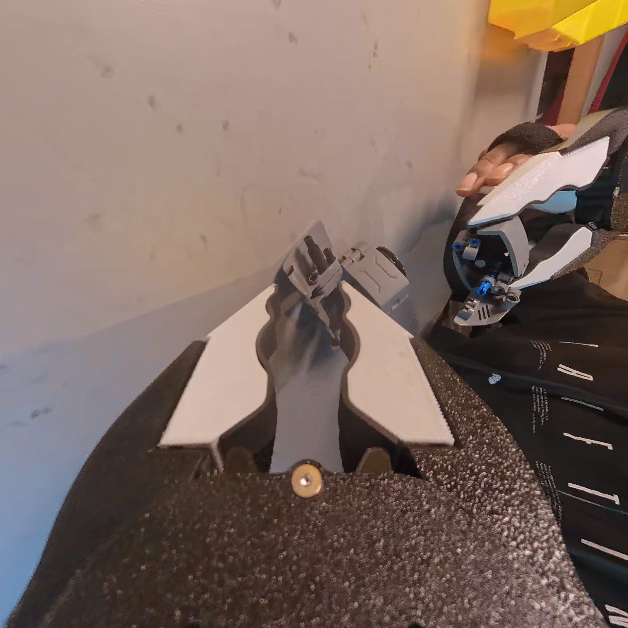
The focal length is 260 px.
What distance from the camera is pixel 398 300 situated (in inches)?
6.79

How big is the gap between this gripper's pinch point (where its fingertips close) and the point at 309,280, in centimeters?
0.9

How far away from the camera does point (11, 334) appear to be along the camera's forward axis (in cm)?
8.3

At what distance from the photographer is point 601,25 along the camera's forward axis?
30.8 centimetres

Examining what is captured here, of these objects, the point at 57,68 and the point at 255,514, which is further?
the point at 57,68

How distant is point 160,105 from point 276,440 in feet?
0.664

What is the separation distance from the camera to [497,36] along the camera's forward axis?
26.9 centimetres

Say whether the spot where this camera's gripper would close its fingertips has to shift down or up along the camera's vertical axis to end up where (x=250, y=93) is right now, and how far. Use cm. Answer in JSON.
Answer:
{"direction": "up", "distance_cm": 8.0}

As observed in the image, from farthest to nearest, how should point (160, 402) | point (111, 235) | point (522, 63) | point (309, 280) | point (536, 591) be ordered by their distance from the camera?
point (522, 63), point (309, 280), point (111, 235), point (160, 402), point (536, 591)

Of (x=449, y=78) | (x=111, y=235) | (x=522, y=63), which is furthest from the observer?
(x=522, y=63)

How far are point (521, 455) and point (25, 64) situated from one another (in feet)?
0.523

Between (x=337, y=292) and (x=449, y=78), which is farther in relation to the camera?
(x=449, y=78)

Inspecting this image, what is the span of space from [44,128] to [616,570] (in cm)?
43.9

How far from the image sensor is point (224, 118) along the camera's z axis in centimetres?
10.9

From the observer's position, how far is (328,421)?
0.821 feet

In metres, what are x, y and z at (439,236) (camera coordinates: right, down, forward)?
(0.149, -0.093, 0.314)

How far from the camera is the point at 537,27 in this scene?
22.1cm

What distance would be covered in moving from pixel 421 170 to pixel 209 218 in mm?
209

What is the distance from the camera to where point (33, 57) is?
71 mm

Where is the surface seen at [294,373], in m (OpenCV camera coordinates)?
(-0.014, 0.044, 0.192)

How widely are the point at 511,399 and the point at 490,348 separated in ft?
0.224

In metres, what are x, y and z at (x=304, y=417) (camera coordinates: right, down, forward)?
(-0.008, 0.086, 0.219)

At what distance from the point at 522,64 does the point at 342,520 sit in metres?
0.547

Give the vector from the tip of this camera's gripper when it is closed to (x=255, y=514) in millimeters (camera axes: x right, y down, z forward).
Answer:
(-10, 50, -105)

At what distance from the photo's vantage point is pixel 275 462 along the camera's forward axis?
0.679ft

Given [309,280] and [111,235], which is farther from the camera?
[309,280]

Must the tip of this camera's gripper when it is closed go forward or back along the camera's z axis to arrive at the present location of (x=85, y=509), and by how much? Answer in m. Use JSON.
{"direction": "back", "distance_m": 0.102}
